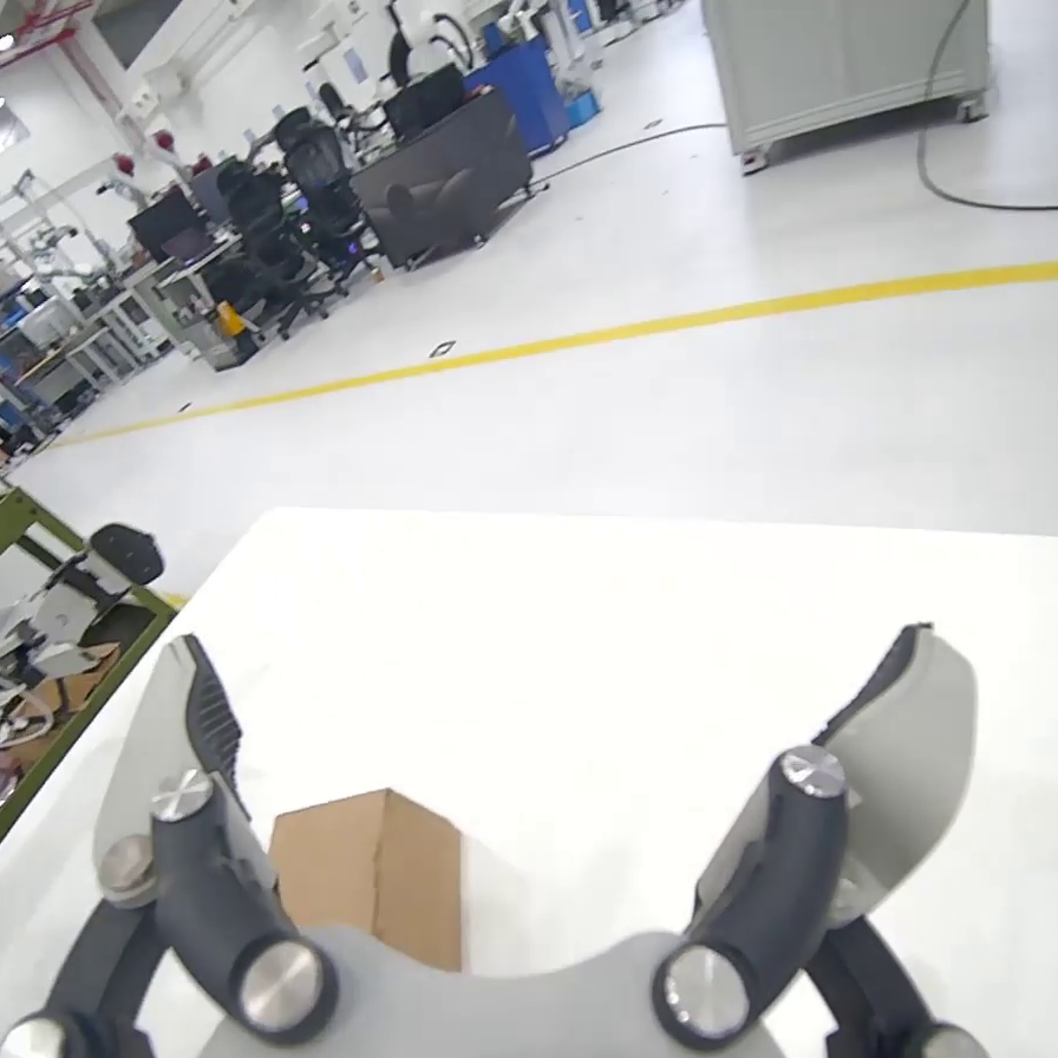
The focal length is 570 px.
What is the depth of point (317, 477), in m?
2.219
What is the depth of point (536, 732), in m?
0.384
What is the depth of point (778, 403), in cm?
139.2
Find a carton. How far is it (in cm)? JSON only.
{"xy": [371, 868], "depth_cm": 28.6}
